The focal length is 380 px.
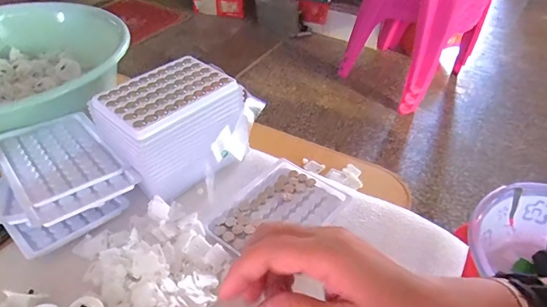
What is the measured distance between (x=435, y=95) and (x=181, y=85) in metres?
1.990

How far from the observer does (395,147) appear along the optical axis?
1615mm

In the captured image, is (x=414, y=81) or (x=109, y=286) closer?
(x=109, y=286)

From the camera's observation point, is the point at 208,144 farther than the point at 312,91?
No

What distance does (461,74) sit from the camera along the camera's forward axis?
6.497 ft

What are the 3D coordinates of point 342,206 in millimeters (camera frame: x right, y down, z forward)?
(73, 55, 401)

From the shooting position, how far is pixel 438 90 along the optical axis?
209.1 cm

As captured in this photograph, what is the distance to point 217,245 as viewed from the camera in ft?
1.144

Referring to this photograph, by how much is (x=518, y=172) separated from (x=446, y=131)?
316mm

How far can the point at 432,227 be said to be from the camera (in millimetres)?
380

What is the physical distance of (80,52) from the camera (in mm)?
603

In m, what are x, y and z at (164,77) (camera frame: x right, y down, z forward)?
(-0.116, -0.081, 0.406)

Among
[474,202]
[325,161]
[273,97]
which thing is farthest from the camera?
[273,97]

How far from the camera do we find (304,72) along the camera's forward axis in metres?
2.117

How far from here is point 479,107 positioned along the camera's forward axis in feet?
6.061

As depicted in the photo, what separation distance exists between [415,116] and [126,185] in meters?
1.597

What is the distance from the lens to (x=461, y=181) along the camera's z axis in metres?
1.446

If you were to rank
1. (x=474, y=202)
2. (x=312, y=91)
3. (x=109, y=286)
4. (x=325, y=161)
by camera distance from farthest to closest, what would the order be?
(x=312, y=91), (x=474, y=202), (x=325, y=161), (x=109, y=286)

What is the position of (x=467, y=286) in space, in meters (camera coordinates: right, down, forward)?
(0.127, 0.087, 0.249)

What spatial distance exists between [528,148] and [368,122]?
2.172 feet

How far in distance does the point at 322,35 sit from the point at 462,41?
2.986 feet

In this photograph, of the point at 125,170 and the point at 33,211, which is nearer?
the point at 33,211

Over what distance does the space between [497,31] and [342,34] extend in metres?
1.011
